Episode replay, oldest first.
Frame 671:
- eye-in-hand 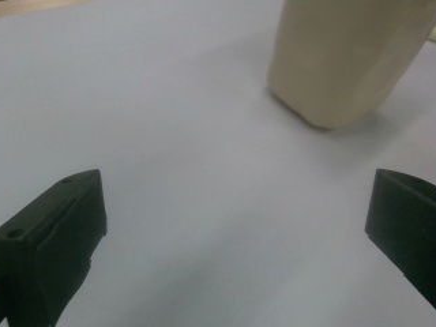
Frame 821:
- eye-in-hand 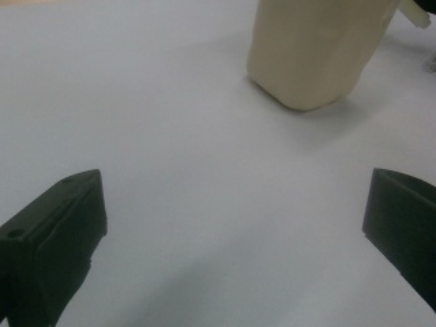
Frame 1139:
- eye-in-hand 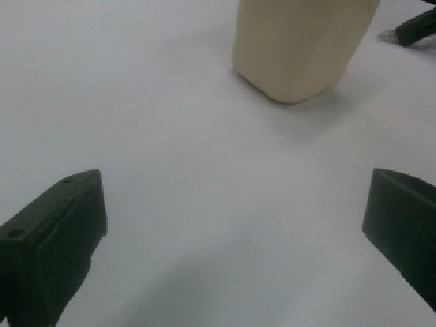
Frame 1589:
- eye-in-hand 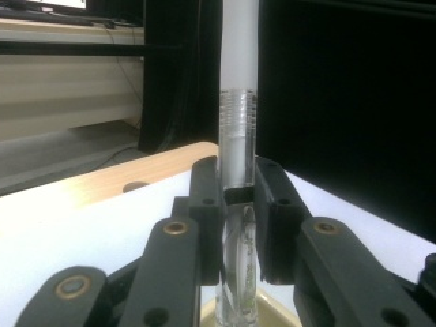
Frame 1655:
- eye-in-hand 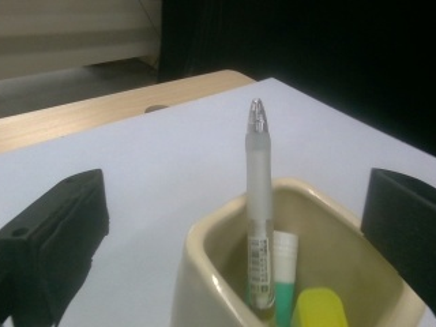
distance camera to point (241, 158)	35 cm
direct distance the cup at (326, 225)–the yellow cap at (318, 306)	7 cm
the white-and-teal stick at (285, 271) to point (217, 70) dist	131 cm
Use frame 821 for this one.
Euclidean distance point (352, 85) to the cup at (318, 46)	7 cm
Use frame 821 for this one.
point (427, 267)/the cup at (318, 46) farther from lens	The cup at (318, 46)
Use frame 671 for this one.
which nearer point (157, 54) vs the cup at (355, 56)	The cup at (355, 56)
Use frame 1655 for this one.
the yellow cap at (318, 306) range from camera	9 cm
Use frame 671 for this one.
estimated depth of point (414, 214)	8 cm
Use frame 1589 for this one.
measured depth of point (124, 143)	198 cm
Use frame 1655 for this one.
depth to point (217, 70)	137 cm
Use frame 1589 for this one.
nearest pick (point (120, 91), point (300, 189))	Point (300, 189)
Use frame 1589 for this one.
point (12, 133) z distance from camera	130 cm
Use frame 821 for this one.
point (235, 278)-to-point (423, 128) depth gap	12 cm
